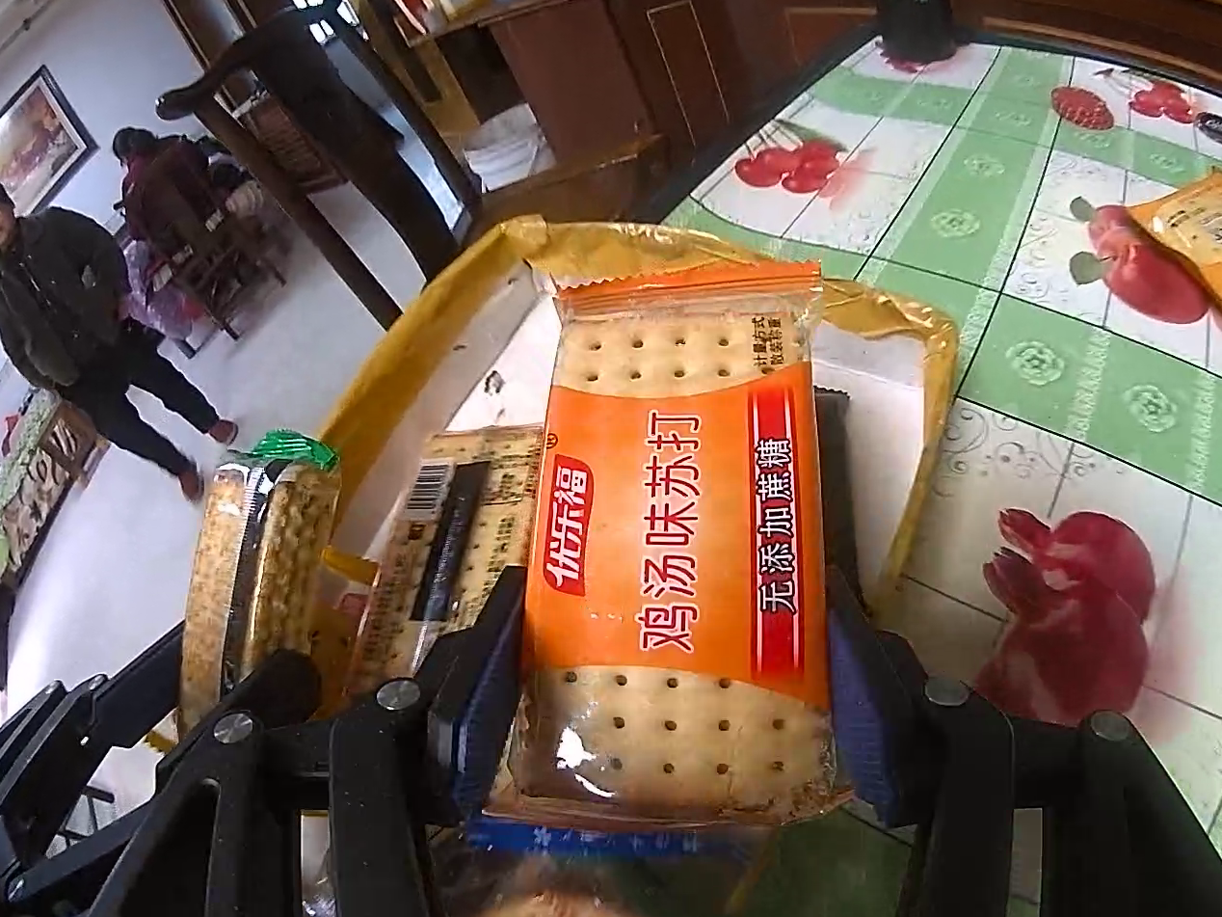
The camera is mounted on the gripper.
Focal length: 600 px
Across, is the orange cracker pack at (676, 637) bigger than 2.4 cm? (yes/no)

Yes

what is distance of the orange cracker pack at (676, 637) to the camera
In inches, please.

3.9 in

